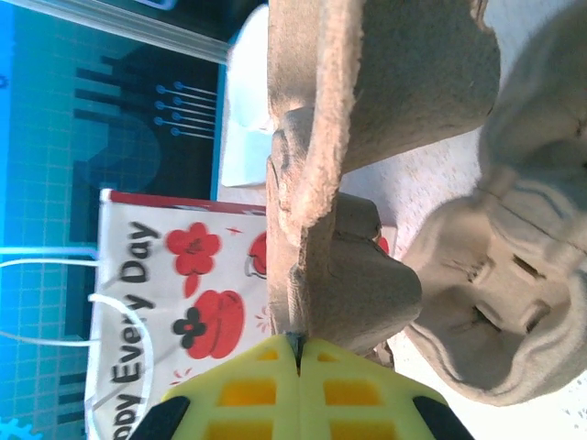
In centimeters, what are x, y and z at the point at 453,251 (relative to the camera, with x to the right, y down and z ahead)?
(10.3, 1.8, 23.1)

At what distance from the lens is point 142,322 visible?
0.25m

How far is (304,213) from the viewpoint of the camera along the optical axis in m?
0.08

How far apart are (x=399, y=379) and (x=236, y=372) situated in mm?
32

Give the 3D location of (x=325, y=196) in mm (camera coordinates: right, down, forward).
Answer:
(7, -6, 78)

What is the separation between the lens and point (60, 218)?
0.75 metres

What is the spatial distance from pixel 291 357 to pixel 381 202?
328 millimetres

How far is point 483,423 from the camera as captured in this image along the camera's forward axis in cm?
28.0

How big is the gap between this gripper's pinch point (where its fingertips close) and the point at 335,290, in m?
0.02

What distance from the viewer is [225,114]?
82.7cm

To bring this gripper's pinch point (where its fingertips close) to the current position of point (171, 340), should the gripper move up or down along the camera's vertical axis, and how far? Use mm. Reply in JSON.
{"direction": "down", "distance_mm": 51}

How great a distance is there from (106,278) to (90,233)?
0.63 meters

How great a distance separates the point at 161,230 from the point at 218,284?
0.06m

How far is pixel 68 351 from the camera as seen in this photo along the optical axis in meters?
0.76

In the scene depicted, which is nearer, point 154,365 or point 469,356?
point 469,356

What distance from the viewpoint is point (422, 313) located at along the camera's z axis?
0.797ft

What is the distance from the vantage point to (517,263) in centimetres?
21.6

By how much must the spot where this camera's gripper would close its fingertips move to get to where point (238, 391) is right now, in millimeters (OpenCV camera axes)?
(-12, -2, -24)

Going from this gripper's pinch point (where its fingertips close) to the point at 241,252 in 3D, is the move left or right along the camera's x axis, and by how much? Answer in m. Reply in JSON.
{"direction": "left", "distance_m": 0.043}

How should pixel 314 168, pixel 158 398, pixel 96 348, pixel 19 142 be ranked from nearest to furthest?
pixel 314 168
pixel 96 348
pixel 158 398
pixel 19 142

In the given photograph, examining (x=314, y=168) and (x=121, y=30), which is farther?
(x=121, y=30)

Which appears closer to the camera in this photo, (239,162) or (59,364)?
(239,162)

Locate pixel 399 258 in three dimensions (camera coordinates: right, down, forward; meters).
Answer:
(0.105, 0.035, 0.361)

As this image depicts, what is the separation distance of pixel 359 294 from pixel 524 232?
123 mm

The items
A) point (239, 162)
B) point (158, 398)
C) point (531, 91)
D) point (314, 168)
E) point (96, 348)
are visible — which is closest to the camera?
point (314, 168)

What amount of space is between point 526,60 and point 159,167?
79.1cm

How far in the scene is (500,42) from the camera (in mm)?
284
